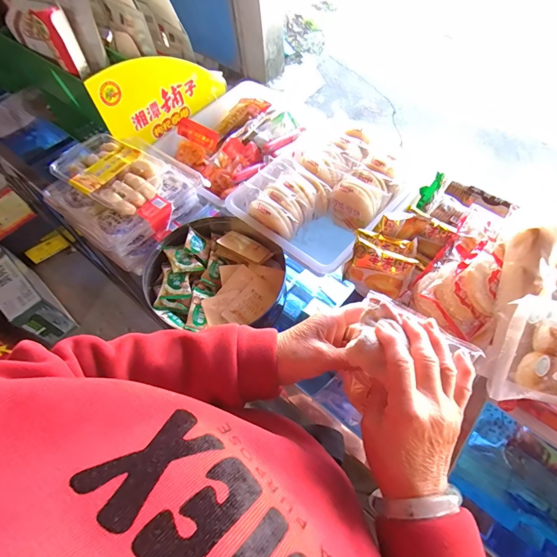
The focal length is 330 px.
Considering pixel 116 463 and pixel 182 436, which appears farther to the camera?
pixel 182 436

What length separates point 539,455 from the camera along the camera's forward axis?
554 mm

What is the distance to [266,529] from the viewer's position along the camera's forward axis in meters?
0.174

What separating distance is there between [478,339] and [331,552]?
1.215 ft

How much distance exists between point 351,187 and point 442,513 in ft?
1.535

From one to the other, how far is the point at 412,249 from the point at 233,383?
32.3cm

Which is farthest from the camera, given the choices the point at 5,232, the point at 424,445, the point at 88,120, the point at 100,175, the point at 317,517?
the point at 5,232

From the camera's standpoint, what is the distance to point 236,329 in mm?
328

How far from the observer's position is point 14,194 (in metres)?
1.257

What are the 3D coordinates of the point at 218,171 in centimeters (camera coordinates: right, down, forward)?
(-11.8, -21.0, 65.1)

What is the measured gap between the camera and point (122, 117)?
0.637 m

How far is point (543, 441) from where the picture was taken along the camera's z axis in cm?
57.9

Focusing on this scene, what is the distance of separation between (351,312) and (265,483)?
0.583 ft

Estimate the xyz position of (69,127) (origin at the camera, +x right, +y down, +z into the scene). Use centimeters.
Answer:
(-54.4, -39.3, 86.3)

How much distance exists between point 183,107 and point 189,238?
35.3 cm

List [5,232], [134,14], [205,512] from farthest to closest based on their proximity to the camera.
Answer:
[5,232] > [134,14] > [205,512]

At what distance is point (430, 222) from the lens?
521mm

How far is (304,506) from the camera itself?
0.223 meters

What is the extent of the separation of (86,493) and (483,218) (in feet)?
1.832

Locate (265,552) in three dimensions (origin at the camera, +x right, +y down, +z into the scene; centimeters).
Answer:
(-0.6, 13.3, 16.1)

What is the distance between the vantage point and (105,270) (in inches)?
53.27

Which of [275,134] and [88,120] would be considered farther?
[88,120]
